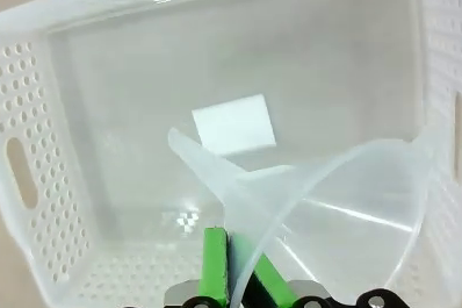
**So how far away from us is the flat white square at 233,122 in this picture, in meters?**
Approximately 0.282 meters

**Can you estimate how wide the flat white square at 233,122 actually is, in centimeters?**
Approximately 3.5 centimeters

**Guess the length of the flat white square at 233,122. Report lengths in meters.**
Approximately 0.050 meters

